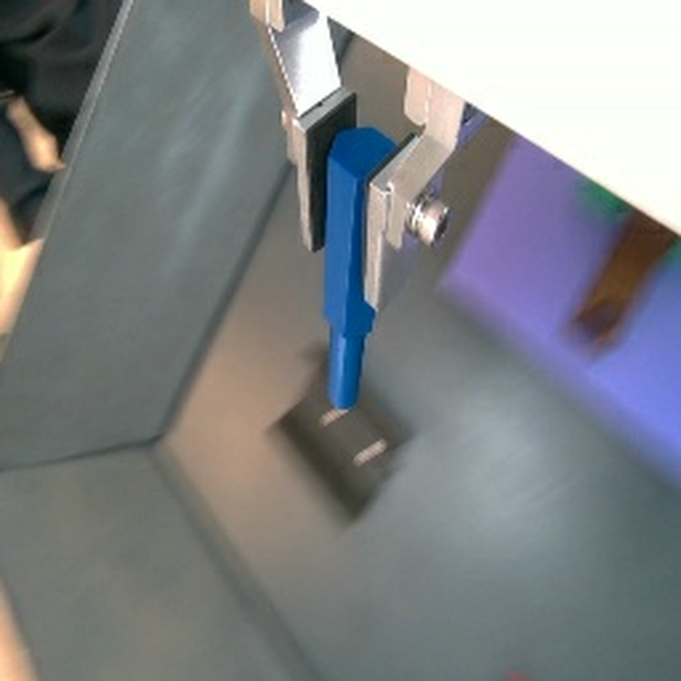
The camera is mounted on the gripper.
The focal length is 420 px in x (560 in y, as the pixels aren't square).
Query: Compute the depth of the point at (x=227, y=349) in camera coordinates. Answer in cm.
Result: 54 cm from the camera.
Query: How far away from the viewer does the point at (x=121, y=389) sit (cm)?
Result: Maybe 53 cm.
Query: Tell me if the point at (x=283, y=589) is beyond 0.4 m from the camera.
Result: Yep.
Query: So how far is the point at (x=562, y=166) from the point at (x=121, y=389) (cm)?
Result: It's about 53 cm.
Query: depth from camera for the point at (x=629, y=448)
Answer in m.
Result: 0.35 m or so.
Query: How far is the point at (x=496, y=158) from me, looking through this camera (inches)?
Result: About 16 in from the camera.
